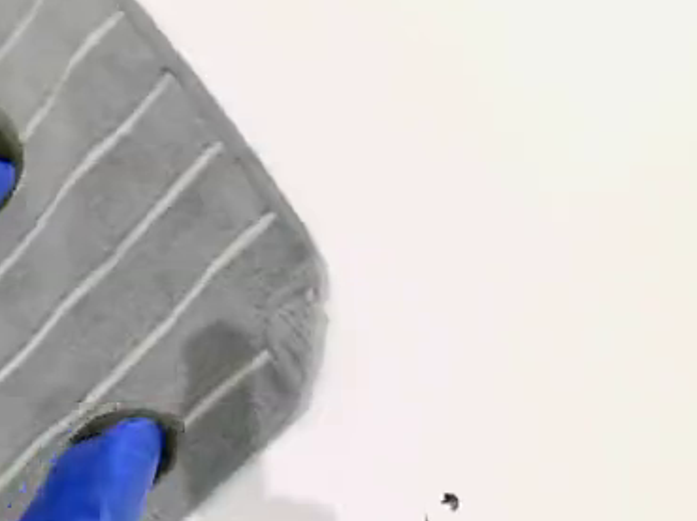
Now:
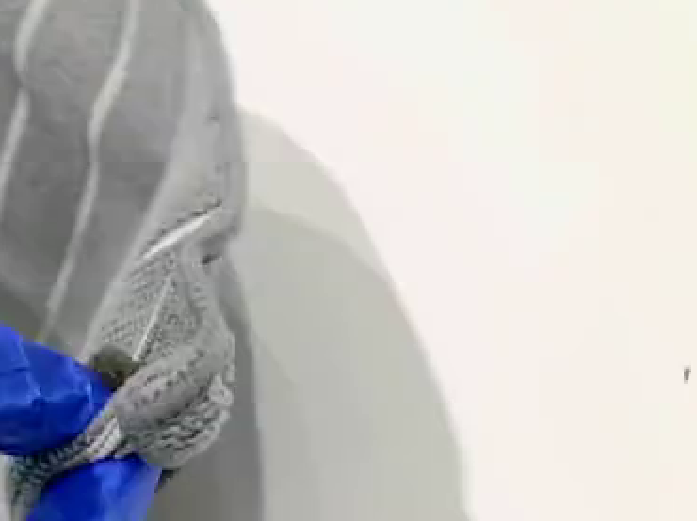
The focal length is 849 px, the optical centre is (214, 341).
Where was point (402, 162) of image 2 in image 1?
out of view
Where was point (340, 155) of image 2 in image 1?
out of view
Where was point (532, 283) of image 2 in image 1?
[569, 66]
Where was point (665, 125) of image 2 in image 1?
out of view
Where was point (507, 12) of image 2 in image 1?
out of view
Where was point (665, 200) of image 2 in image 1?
out of view
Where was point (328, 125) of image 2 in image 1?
out of view
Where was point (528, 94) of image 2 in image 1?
out of view
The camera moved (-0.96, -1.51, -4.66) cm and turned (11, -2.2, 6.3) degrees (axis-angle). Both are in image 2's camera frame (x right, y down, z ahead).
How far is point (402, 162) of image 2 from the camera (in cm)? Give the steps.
In image 1: out of view, so can't triangulate
Estimated depth ≈ 25.2 cm
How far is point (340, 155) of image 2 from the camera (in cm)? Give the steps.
In image 1: out of view, so can't triangulate
Estimated depth ≈ 26.2 cm
